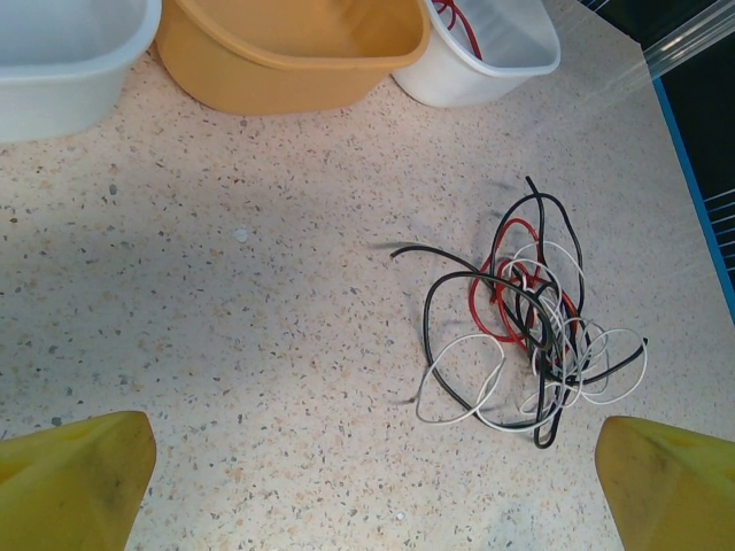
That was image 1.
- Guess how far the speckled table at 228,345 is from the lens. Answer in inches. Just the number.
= 8.6
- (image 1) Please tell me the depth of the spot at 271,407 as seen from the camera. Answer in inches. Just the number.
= 8.7
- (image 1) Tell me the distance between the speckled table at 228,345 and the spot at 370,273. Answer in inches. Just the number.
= 3.9
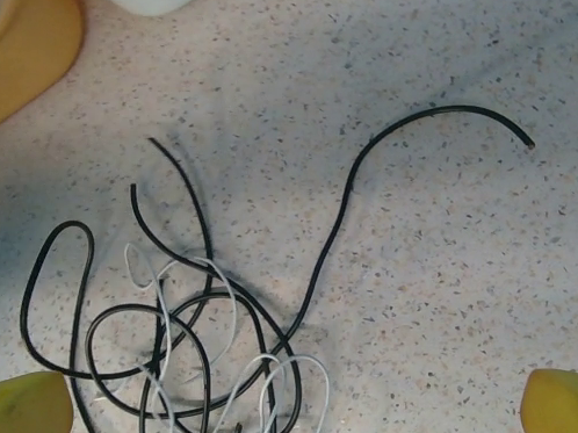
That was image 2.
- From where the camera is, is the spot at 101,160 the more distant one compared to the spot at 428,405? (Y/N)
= Y
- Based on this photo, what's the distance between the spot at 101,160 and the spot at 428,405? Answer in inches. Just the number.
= 9.3
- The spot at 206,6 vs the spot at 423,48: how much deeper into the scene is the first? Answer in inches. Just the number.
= 1.7
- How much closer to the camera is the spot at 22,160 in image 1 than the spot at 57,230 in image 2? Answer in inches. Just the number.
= 3.6
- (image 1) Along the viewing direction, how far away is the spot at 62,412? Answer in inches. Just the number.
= 6.9
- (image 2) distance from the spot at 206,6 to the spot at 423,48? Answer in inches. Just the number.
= 5.3
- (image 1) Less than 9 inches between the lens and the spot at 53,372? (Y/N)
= Y
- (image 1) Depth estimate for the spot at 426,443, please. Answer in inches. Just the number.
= 10.4
